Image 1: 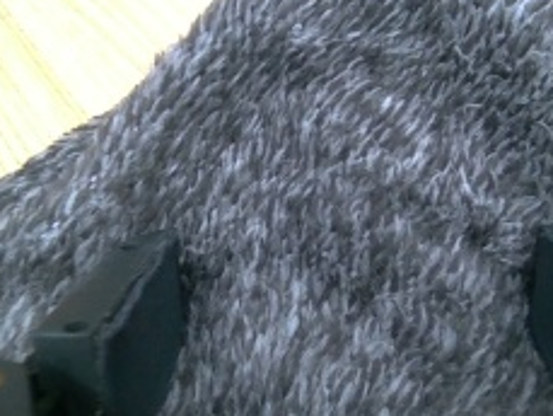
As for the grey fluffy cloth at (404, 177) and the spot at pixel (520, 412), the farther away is the grey fluffy cloth at (404, 177).
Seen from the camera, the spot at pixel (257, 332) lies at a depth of 9.1 cm.
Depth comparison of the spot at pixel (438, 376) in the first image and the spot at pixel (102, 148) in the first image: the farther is the spot at pixel (102, 148) in the first image.
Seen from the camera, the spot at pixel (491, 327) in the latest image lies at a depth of 8.9 cm.
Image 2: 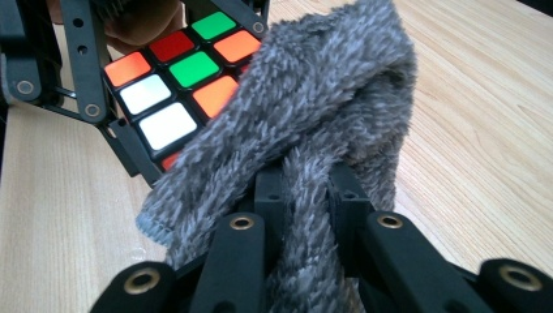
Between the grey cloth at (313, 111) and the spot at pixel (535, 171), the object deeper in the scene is the spot at pixel (535, 171).
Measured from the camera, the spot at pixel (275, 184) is 8.0 cm away.
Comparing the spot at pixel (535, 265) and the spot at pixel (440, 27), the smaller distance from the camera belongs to the spot at pixel (535, 265).
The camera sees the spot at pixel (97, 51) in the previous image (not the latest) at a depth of 14.7 cm.
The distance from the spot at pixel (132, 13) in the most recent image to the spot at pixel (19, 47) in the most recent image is 4.6 cm.
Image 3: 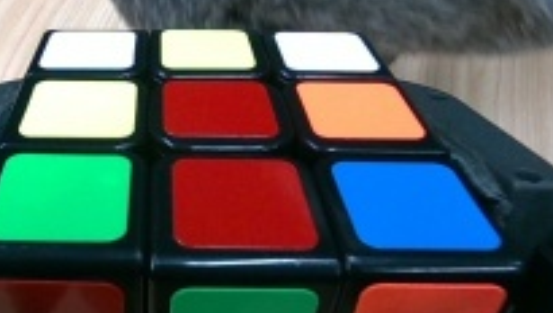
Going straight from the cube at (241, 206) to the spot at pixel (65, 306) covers 2.4 cm.
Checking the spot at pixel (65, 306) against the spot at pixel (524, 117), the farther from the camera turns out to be the spot at pixel (524, 117).
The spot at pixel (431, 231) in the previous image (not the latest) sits 18.6 cm from the camera.
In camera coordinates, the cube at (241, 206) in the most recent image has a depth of 7.1 cm.
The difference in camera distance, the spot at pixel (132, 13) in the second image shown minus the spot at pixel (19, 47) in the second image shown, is 2.9 cm.
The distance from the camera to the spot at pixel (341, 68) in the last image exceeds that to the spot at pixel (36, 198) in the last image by 2.7 cm.
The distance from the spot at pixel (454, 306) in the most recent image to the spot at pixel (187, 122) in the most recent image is 4.0 cm.
